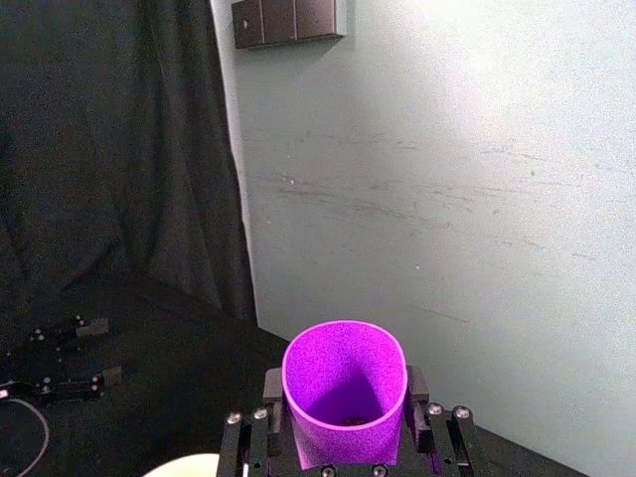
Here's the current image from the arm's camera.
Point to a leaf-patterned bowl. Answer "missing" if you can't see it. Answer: missing
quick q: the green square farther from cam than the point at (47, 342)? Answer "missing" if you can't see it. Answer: missing
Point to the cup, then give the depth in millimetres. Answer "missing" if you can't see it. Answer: (344, 388), 175 mm
